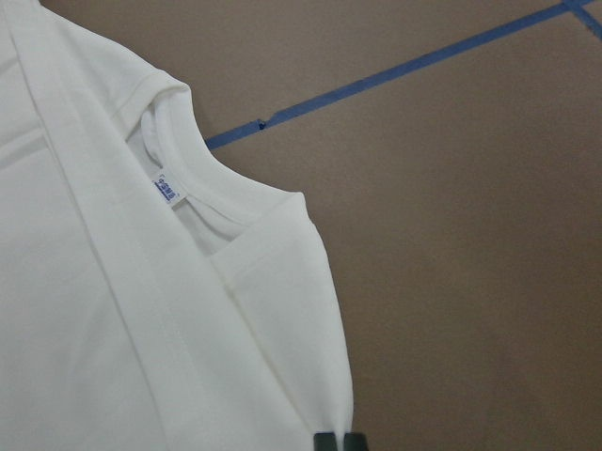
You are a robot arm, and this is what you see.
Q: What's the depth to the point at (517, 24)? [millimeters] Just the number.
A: 335
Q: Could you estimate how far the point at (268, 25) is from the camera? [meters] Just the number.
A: 0.345
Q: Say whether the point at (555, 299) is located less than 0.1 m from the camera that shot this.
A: no
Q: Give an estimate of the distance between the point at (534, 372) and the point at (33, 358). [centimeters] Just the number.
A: 27.1
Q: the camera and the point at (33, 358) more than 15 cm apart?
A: yes
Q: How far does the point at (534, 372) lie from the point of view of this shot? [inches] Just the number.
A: 9.0
